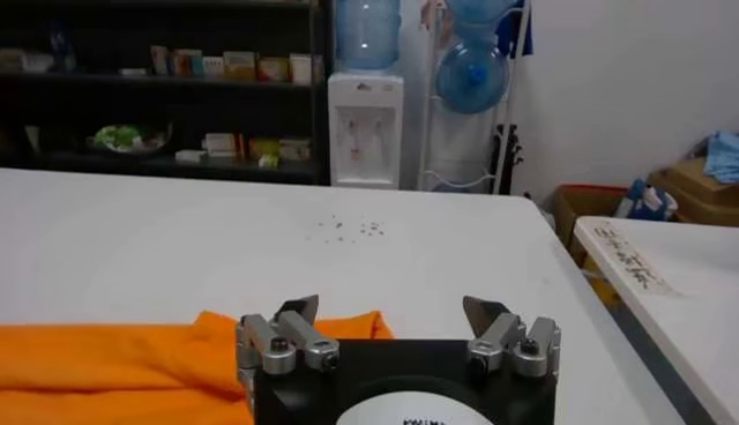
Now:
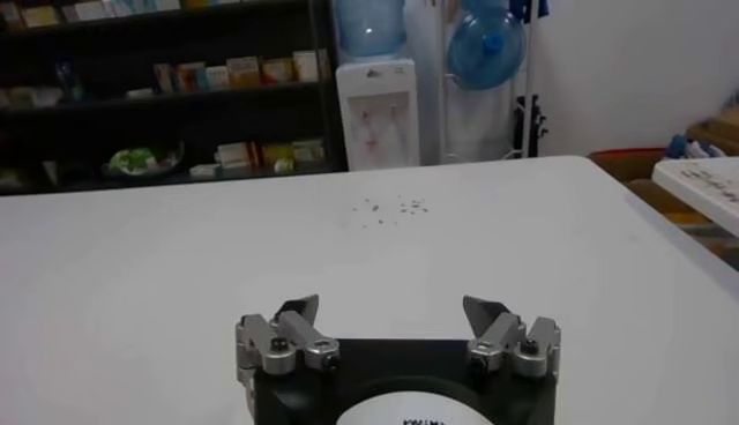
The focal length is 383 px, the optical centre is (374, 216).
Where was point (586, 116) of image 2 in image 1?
[559, 150]
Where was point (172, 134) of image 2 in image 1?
[161, 116]
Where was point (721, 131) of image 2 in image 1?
[675, 180]
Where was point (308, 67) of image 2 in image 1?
[303, 71]
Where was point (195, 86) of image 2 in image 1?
[190, 72]
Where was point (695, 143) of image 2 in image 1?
[652, 189]
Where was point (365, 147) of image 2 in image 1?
[349, 154]
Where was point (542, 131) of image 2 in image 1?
[517, 159]
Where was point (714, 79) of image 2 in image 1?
[676, 131]
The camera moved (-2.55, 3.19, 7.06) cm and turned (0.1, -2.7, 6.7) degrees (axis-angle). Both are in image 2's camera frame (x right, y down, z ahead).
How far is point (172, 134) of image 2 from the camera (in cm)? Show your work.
In image 1: (161, 116)
Lens distortion: small
Corrected for the turn = (161, 116) rotated by (-0.1, 2.7, -6.7) degrees = (174, 143)
Disparity in y = 143 - 134 = 9 px, too small to triangulate
Depth ≈ 192.4 cm
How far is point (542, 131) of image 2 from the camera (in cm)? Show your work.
In image 1: (517, 159)
Lens distortion: small
Corrected for the turn = (517, 159) rotated by (-0.1, 2.7, -6.7) degrees = (530, 141)
Disparity in x = 530 - 542 = -12 px
Pixels from centre = 530 - 374 = 156 px
Depth = (focal length * move right - pixels from centre * move ahead) / disparity = (383 * (-2.55) - 156 * 7.06) / (-12) = (-976.65 - 1101.36) / (-12) = -2078.01 / (-12) = 173.2 cm
